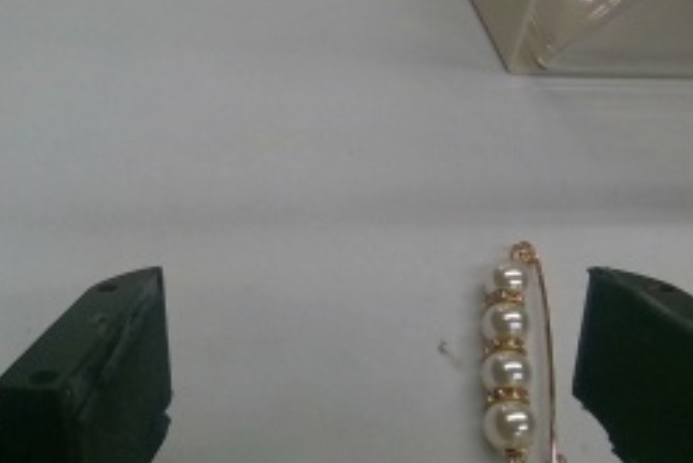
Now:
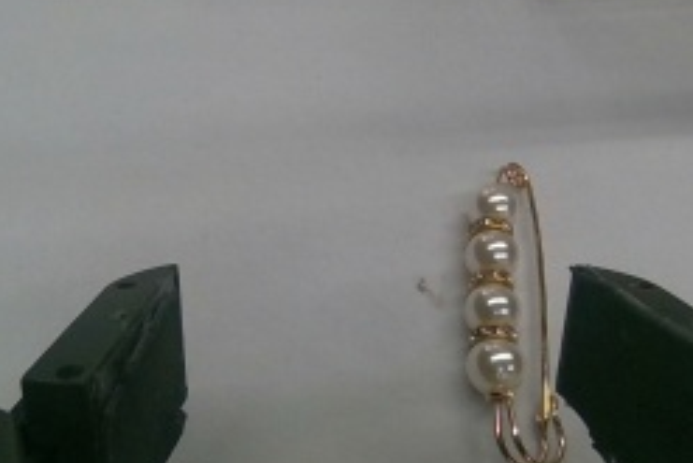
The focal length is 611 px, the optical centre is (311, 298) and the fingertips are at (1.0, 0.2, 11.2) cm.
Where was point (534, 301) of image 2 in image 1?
[543, 369]
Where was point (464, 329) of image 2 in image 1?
[482, 390]
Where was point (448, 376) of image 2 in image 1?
[466, 432]
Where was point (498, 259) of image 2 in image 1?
[512, 328]
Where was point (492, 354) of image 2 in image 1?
[508, 414]
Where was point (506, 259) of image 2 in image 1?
[520, 328]
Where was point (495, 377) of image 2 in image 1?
[510, 435]
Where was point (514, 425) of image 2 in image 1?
out of view
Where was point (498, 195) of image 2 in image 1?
[512, 270]
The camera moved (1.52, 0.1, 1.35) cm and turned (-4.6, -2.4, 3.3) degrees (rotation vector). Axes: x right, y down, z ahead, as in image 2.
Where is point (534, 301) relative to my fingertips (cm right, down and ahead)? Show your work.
In image 1: (543, 369)
Lens distortion: small
Without the rotation = (543, 369) rotated by (4.6, 2.4, -3.3) degrees = (574, 306)
Disparity in x = 574 − 534 = 40 px
Pixels from centre = 574 − 311 = 263 px
Depth = (focal length × move right − pixels from centre × move ahead) / disparity = (611 × 1.52 − 263 × 1.35) / 40 = (928.72 − 355.05) / 40 = 573.67 / 40 = 14.3 cm
Right of the camera = (x − centre x) × depth / focal length = (534 − 311) × 14.3 / 611 = 5.2 cm
Down from the camera = (y − centre y) × depth / focal length = (301 − 298) × 14.3 / 611 = 0.1 cm
Offset = (right, down, depth) − fingertips = (5.2, 0.1, 14.3) − (1.0, 0.2, 11.2) = (4.2, -0.1, 3.1) cm
Would the fingertips close on that exact spot? no
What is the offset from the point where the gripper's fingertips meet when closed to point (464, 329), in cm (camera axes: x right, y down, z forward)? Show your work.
In image 1: (482, 390)
Lens distortion: small
Without the rotation = (482, 390) rotated by (4.6, 2.4, -3.3) degrees = (512, 330)
Disparity in x = 512 − 464 = 48 px
Pixels from centre = 512 − 311 = 201 px
Depth = (focal length × move right − pixels from centre × move ahead) / disparity = (611 × 1.52 − 201 × 1.35) / 48 = (928.72 − 271.35) / 48 = 657.37 / 48 = 13.7 cm
Right of the camera = (x − centre x) × depth / focal length = (464 − 311) × 13.7 / 611 = 3.4 cm
Down from the camera = (y − centre y) × depth / focal length = (329 − 298) × 13.7 / 611 = 0.7 cm
Offset = (right, down, depth) − fingertips = (3.4, 0.7, 13.7) − (1.0, 0.2, 11.2) = (2.4, 0.5, 2.5) cm
Would the fingertips close on that exact spot? no
